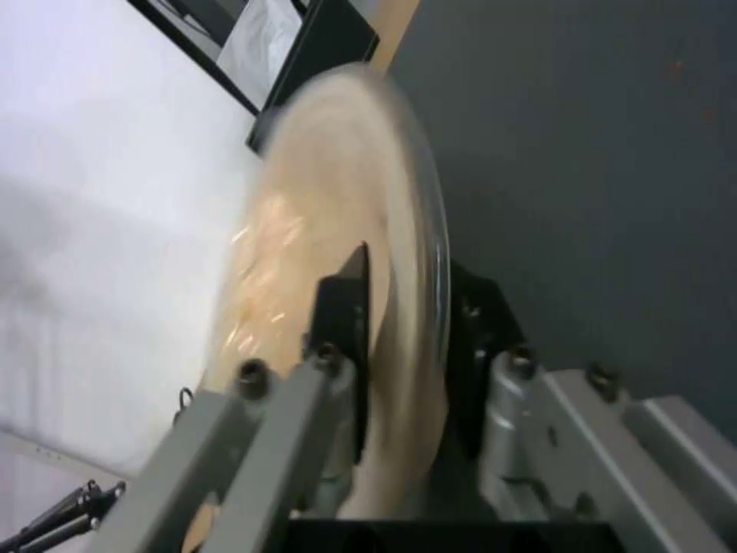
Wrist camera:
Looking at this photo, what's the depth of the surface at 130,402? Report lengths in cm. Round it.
approximately 62 centimetres
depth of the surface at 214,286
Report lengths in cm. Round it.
approximately 64 centimetres
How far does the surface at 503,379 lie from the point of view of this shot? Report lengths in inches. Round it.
approximately 3 inches
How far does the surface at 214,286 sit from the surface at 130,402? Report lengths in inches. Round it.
approximately 8 inches
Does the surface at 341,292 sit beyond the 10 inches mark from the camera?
nope
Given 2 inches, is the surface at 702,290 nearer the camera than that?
nope
